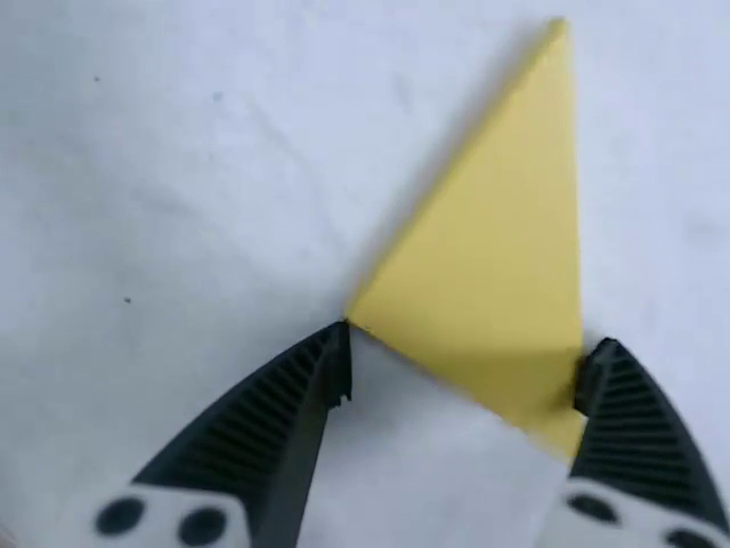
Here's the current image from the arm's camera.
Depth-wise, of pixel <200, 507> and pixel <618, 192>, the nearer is pixel <200, 507>.
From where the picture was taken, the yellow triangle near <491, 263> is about 4.5 inches away.
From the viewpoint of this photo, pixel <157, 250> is 4.7 inches away.
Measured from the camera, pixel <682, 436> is 3.5 inches away.
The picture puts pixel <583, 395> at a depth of 4.5 inches.
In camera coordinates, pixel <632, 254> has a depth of 4.5 inches.
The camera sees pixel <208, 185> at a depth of 4.5 inches.
